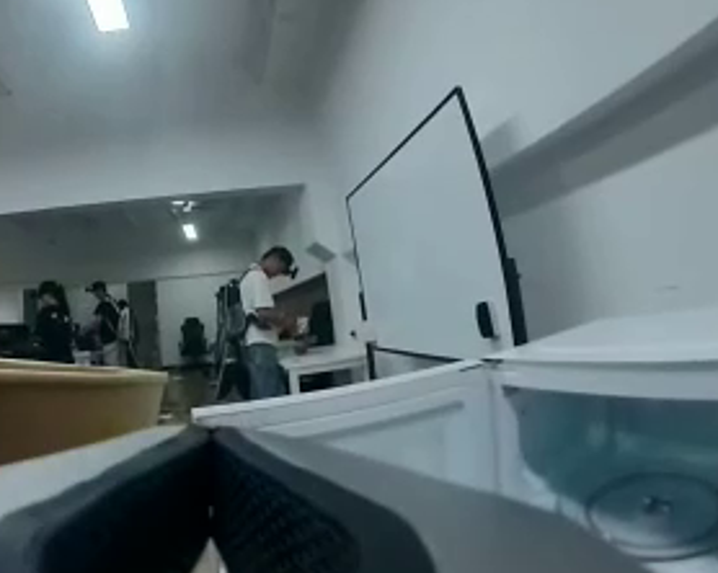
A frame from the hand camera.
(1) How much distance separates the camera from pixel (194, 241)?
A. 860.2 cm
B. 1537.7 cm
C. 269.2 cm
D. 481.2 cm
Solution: D
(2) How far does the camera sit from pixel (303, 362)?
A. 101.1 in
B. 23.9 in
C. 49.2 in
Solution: A
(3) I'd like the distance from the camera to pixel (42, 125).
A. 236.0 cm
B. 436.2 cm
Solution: A
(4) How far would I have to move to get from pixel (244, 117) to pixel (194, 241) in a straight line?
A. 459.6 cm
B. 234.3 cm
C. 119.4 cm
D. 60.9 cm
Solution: B
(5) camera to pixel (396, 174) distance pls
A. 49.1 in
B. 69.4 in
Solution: B
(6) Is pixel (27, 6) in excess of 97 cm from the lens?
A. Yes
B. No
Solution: A
